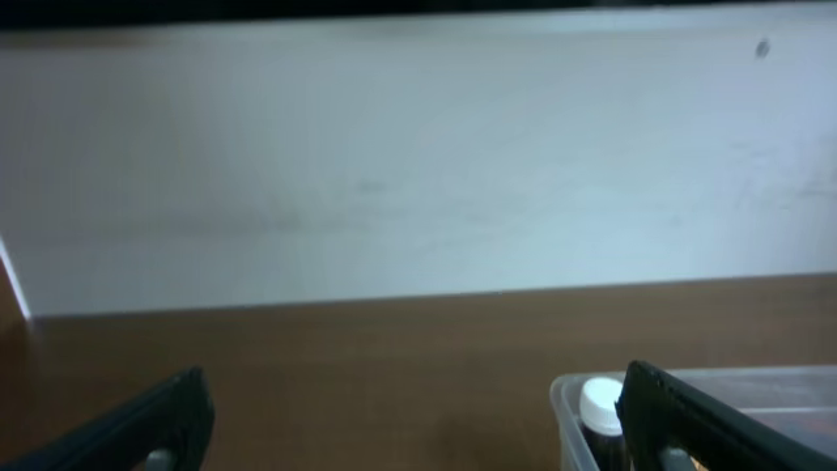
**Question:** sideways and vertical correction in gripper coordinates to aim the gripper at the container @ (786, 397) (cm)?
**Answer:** Right 26.4 centimetres, down 16.4 centimetres

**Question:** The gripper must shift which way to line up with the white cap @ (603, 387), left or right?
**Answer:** Right

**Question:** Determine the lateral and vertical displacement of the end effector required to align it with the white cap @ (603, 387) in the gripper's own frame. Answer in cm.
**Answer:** Right 11.6 centimetres, down 13.0 centimetres

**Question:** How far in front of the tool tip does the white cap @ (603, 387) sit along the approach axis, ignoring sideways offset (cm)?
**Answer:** 12.6 centimetres

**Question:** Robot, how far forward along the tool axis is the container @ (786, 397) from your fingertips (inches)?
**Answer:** 5.9 inches

